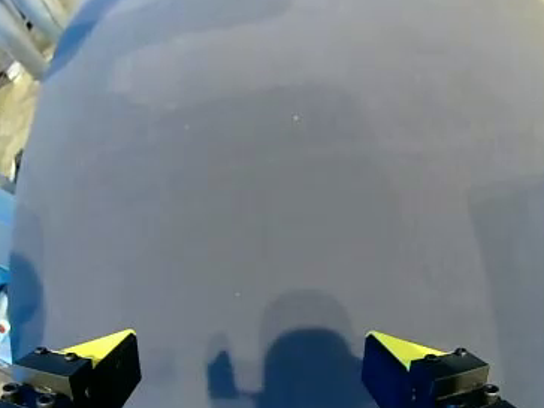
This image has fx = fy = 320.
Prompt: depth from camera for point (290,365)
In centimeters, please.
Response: Approx. 22.0 cm

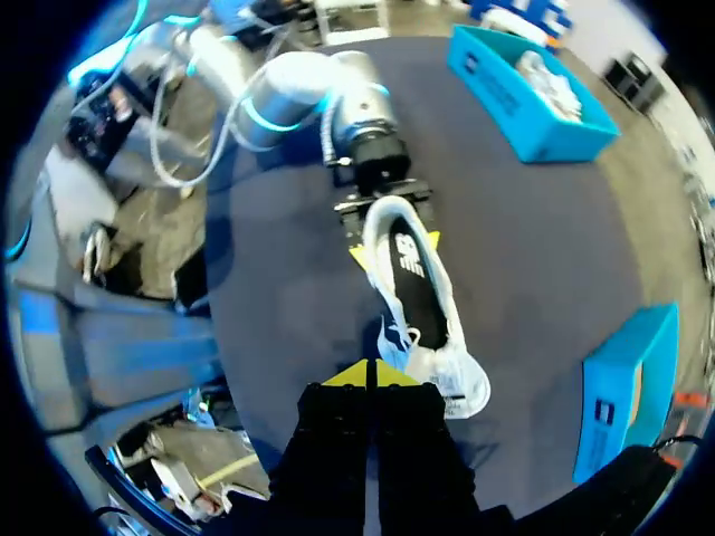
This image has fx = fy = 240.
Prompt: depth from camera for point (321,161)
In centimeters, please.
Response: Approx. 37.9 cm

